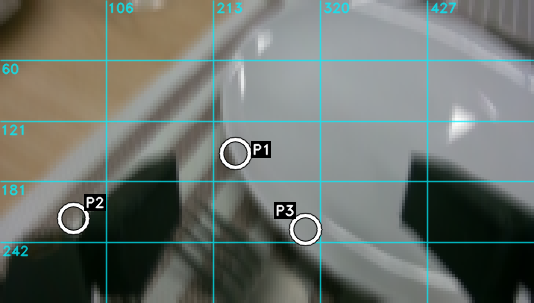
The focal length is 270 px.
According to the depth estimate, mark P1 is 119 millimeters from the camera.
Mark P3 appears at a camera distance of 109 millimeters.
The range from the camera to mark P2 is 116 millimeters.
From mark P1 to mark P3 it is 43 millimeters.
